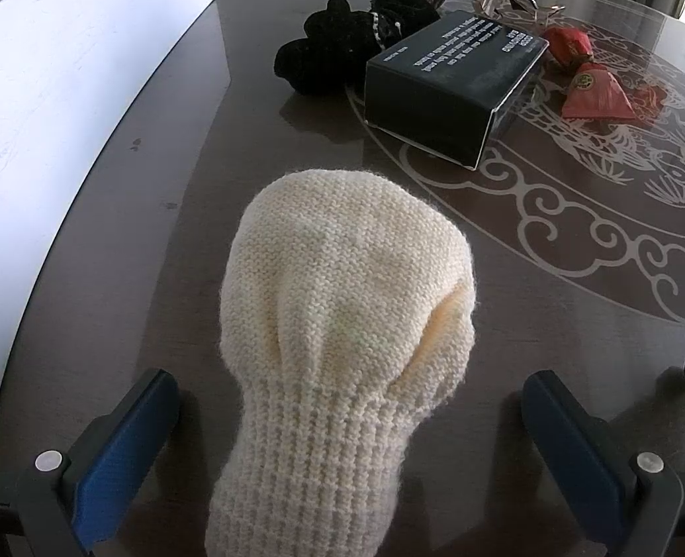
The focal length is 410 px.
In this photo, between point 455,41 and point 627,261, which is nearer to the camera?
point 627,261

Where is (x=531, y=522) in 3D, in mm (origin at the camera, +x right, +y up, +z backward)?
(53, -70, -92)

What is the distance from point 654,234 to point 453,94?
108 millimetres

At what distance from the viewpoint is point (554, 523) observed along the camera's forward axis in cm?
9.1

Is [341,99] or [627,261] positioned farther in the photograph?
[341,99]

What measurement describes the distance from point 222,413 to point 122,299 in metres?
0.06

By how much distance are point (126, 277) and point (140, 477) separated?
0.08 metres

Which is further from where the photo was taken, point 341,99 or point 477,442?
point 341,99

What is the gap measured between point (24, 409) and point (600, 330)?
0.21 m

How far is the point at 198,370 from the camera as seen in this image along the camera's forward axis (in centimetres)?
12.2

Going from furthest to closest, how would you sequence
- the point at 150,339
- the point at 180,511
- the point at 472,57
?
the point at 472,57
the point at 150,339
the point at 180,511

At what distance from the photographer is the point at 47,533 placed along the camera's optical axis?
0.139 ft

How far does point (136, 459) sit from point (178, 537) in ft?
0.09

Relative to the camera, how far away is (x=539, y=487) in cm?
9.3

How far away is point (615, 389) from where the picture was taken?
0.11 m

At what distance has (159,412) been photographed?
98 millimetres

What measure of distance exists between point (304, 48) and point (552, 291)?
0.17 meters

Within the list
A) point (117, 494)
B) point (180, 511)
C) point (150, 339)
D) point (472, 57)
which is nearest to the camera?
point (117, 494)

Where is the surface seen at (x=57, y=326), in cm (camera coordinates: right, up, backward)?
(-10.9, -2.0, -12.9)

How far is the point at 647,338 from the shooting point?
4.64 inches

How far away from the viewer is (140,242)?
5.88 inches

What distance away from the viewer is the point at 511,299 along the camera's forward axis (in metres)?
0.13

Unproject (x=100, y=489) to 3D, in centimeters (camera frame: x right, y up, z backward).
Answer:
(-4.9, -4.4, -6.5)
